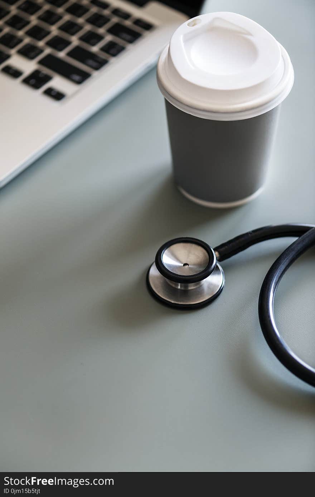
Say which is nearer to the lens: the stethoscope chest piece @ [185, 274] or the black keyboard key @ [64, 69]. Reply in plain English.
Going with the stethoscope chest piece.
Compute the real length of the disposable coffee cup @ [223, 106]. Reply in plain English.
around 11.6 centimeters
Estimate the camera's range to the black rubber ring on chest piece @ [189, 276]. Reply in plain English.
45.4 centimeters, roughly.
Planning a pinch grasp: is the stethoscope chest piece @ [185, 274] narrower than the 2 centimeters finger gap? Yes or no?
no
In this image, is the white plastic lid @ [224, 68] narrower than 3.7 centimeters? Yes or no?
no
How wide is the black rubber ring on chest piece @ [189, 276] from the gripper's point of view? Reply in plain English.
Roughly 3.6 centimeters.
